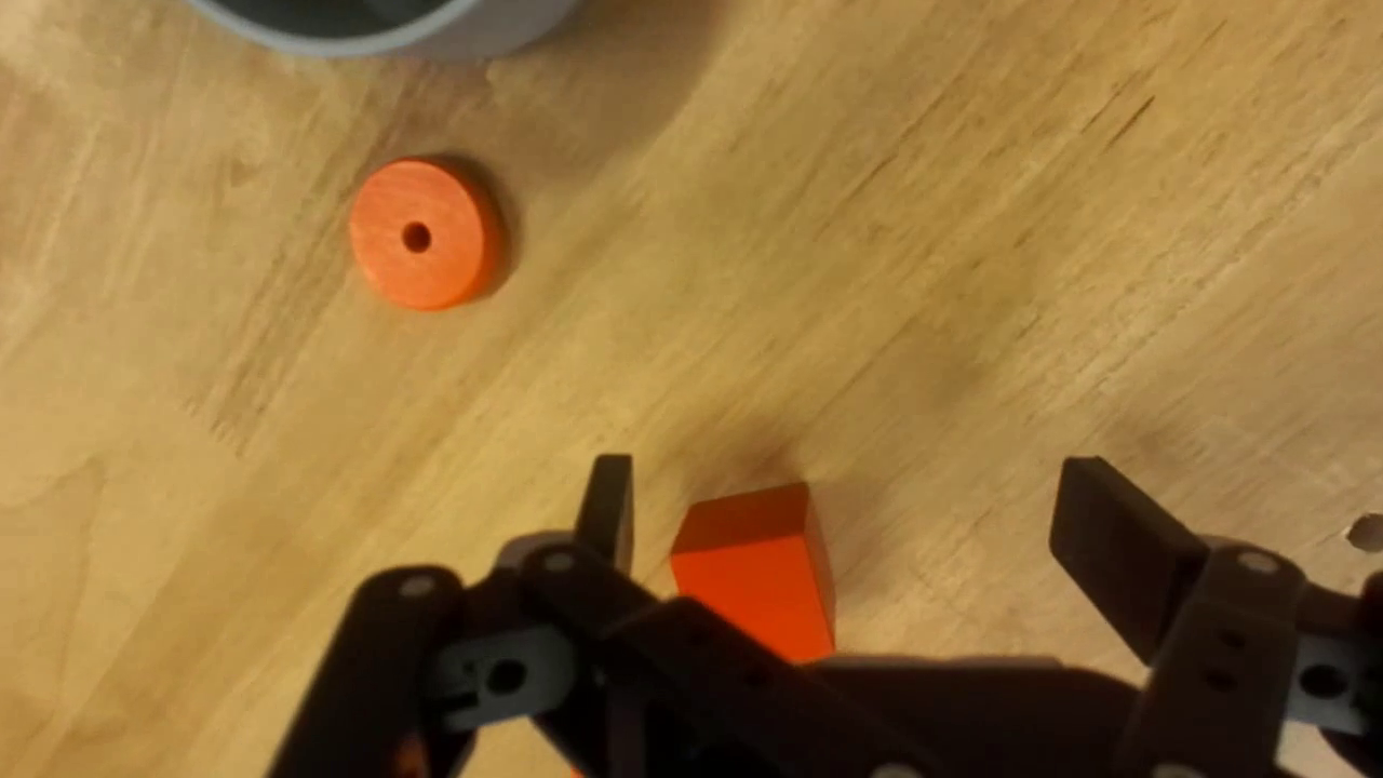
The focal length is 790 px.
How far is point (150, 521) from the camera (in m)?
0.241
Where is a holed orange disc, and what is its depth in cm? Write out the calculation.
Location: (439, 242)
Opposite edges: (407, 159), (449, 307)
Span in the image = sqrt((449 - 407)^2 + (307 - 159)^2) = 154 px
Actual span ≈ 3.5 cm
Distance = focal length * actual span / span in the image = 790 * 3.5 / 154 = 18.0 cm
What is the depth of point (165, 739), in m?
0.265
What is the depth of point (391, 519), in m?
0.226
